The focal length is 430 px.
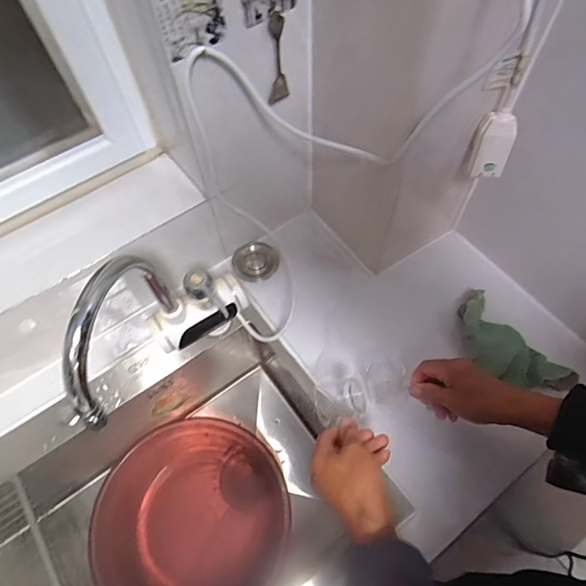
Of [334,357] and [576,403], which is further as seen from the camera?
[334,357]

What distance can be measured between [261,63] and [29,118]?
310 millimetres

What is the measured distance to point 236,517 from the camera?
79.0 centimetres

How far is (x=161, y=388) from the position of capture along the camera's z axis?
0.688 m

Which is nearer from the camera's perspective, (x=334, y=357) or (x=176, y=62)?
(x=176, y=62)

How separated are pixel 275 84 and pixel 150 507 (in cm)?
70.6

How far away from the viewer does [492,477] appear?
0.623 meters

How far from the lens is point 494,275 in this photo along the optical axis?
2.421ft

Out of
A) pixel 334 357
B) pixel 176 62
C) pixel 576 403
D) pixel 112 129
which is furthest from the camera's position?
pixel 334 357

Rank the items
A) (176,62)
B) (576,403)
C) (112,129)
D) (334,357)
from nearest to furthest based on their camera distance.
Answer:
(176,62) → (576,403) → (112,129) → (334,357)

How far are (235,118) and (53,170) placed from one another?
27.5 centimetres

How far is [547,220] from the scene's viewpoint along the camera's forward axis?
0.666 meters

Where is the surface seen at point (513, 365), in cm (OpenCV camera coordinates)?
(33.2, 11.0, 64.9)

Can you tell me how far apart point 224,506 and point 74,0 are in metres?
0.788

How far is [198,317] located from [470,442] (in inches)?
17.61

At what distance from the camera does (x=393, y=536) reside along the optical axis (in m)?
0.407

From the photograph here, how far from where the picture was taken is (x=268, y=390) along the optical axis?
842 millimetres

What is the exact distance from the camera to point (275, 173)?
2.188 ft

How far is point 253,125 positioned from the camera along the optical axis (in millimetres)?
574

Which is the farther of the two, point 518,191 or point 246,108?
point 518,191

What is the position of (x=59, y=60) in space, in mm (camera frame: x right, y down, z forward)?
(-282, -281, 519)

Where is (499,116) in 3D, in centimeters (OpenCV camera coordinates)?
(25.2, -21.6, 52.6)

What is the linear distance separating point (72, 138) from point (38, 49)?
111 millimetres
